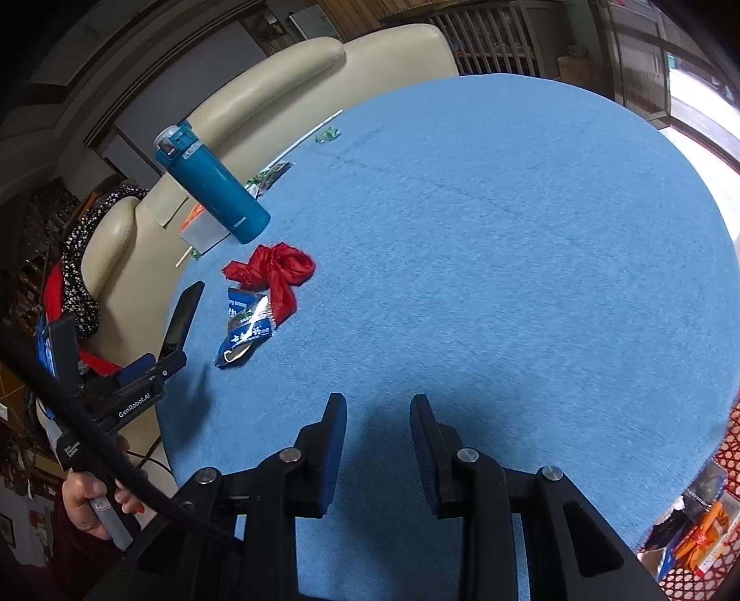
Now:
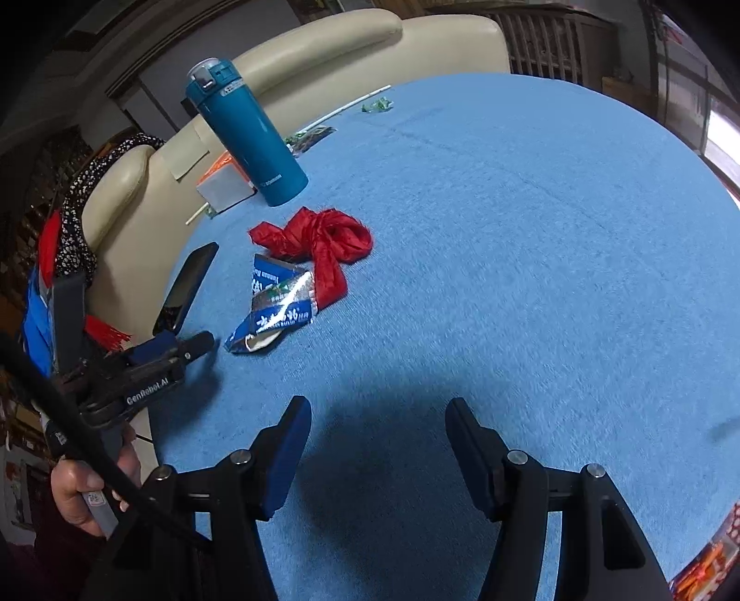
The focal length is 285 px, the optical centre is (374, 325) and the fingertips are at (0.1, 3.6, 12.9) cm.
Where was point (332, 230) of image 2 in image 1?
[281, 261]
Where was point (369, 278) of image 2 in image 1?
[312, 293]
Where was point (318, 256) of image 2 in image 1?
[272, 283]
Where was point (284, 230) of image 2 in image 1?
[247, 266]
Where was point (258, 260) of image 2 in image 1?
[231, 292]
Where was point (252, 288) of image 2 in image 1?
[229, 315]
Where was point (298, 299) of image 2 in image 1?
[259, 318]
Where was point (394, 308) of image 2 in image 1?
[328, 314]
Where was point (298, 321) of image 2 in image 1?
[261, 335]
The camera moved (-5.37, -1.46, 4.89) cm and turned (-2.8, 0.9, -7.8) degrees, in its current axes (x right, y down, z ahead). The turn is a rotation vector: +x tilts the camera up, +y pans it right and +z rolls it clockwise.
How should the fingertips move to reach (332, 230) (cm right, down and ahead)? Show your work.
In image 1: (281, 261)
Lens distortion: too large to triangulate
Estimated depth ≈ 21.6 cm
Right of the camera ≈ -3.3 cm
Down from the camera ≈ -7.6 cm
Offset = (right, down, depth) − fingertips = (-3.3, -7.6, 21.6) − (0.1, 3.6, 12.9) = (-3.4, -11.2, 8.7) cm
Is that point where the fingertips would close? no
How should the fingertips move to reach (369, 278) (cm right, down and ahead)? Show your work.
In image 1: (312, 293)
Lens distortion: small
Without the rotation = (312, 293) rotated by (2.8, -0.9, 7.8) degrees = (313, 270)
Parallax in x = 313 − 369 = -56 px
Pixels from centre = 313 − 374 = -61 px
Depth = (focal length × move right − pixels from centre × move ahead) / parallax = (285 × (-5.37) − (-61) × 4.89) / (-56) = (-1530.45 − (-298.29)) / (-56) = -1232.16 / (-56) = 22.0 cm
Right of the camera = (x − centre x) × depth / focal length = (369 − 374) × 22.0 / 285 = -0.4 cm
Down from the camera = (y − centre y) × depth / focal length = (278 − 325) × 22.0 / 285 = -3.6 cm
Offset = (right, down, depth) − fingertips = (-0.4, -3.6, 22.0) − (0.1, 3.6, 12.9) = (-0.5, -7.2, 9.1) cm
Is that point where the fingertips would close? no
